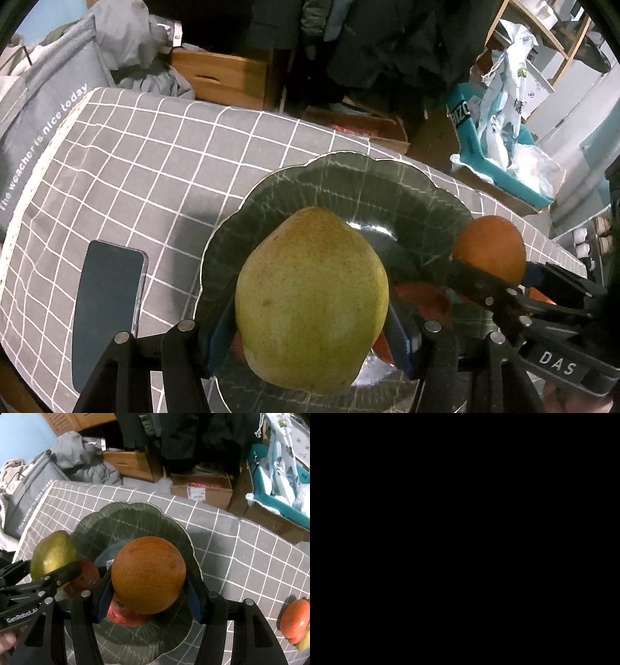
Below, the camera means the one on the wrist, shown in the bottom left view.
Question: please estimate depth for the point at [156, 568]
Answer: 3.2 inches

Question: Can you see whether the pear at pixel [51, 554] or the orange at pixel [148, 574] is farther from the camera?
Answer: The pear

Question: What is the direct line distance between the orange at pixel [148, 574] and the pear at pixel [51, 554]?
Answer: 4.4 inches

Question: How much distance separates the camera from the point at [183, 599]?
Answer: 6.4 inches

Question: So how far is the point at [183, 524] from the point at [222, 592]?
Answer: 4.6 inches

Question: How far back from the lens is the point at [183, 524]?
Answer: 8.0 inches

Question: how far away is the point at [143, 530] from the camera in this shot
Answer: 8.5 inches

